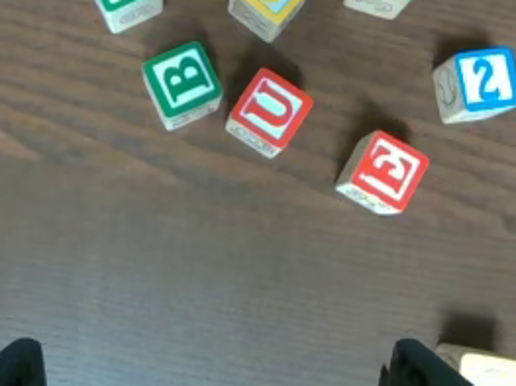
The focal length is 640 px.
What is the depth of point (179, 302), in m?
0.32
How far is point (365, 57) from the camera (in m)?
0.34
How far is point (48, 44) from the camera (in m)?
0.33
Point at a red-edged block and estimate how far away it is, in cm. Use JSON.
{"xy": [271, 110], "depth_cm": 30.1}
